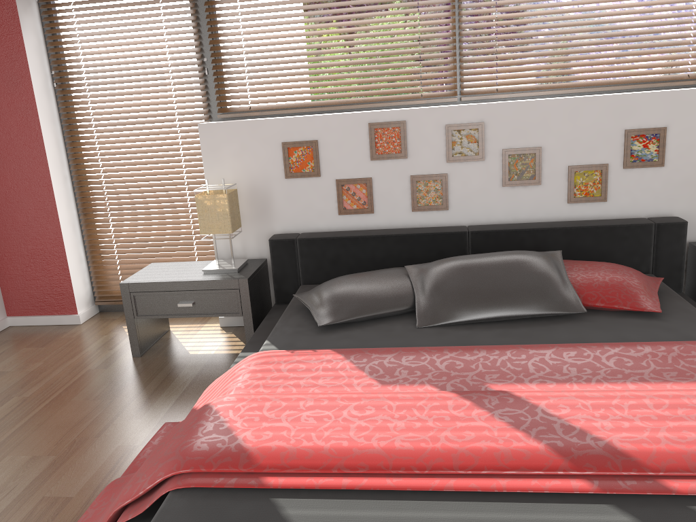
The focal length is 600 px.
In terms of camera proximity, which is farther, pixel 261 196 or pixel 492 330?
pixel 261 196

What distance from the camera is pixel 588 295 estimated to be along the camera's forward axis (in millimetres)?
2607

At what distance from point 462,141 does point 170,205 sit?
1.85 m

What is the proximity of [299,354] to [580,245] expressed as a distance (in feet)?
5.39

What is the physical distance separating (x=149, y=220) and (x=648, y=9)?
311 centimetres

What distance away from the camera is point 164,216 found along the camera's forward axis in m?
3.82

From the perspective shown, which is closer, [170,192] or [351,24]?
[351,24]

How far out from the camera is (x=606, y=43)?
3.25m

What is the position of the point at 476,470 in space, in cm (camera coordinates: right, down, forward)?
(32, 53, 153)

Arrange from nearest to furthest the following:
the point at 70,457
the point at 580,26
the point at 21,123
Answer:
the point at 70,457
the point at 580,26
the point at 21,123

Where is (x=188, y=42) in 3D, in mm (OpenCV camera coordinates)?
(-932, -1278, 3526)

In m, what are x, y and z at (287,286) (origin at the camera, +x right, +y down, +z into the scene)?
(-0.33, 0.14, 3.34)

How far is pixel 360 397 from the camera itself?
1911 mm

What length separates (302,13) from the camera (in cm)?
340

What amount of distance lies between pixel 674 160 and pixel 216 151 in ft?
8.00

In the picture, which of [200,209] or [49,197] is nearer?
[200,209]

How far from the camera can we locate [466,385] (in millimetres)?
1983

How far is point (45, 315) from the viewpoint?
153 inches

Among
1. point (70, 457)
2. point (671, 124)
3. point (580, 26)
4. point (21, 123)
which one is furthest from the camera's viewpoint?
point (21, 123)

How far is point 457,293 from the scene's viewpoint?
2.60m

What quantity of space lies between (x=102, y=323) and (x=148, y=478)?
2.40m

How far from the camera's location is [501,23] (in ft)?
10.8

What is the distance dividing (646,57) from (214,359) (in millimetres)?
2830
